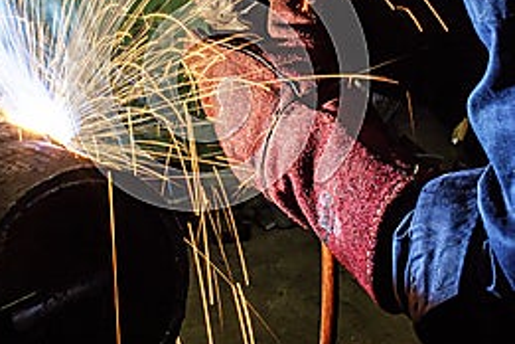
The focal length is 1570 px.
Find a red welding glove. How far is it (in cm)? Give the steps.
Position in the image: (304, 135)
Edge pixels: (233, 40), (391, 305)
Apparent span = sqrt((391 - 233)**2 + (305 - 40)**2) = 309 px
Physical span ~ 25.0 cm
Distance from the camera = focal length * physical span / apparent span = 1570 * 25.0 / 309 = 127.0 cm
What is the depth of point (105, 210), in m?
1.100
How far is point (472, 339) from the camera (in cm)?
112.2
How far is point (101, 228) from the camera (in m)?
1.110
